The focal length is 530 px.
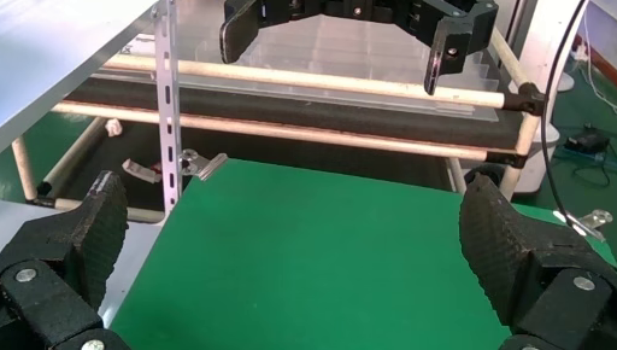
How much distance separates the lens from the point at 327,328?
0.577m

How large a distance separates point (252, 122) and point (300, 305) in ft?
1.779

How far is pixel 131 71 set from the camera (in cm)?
109.5

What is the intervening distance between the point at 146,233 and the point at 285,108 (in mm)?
390

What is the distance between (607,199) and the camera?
2393mm

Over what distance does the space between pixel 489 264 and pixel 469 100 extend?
0.913m

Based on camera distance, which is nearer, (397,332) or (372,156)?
(397,332)

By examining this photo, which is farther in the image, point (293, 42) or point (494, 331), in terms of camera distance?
point (293, 42)

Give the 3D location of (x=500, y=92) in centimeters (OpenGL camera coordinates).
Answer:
(36.8, 16.0, -103.9)

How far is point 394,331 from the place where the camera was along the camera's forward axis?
58.7 cm

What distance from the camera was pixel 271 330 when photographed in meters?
0.563

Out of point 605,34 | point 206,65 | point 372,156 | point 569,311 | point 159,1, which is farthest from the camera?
point 605,34

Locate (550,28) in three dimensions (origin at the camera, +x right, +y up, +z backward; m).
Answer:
(0.789, 0.482, -1.771)

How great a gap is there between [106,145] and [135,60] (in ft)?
2.055

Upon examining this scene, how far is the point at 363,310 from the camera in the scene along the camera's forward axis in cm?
60.4

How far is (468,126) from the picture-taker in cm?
104.1

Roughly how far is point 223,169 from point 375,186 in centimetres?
23.2

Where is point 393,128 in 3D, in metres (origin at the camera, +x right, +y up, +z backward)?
(0.164, 0.091, -1.043)

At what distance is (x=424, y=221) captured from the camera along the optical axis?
2.457 feet

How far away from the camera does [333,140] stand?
1.062 meters

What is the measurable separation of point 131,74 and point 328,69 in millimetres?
423

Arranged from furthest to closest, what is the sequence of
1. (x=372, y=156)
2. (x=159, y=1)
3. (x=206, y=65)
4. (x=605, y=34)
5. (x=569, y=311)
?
(x=605, y=34), (x=372, y=156), (x=206, y=65), (x=159, y=1), (x=569, y=311)

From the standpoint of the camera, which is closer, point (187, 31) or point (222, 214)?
point (222, 214)
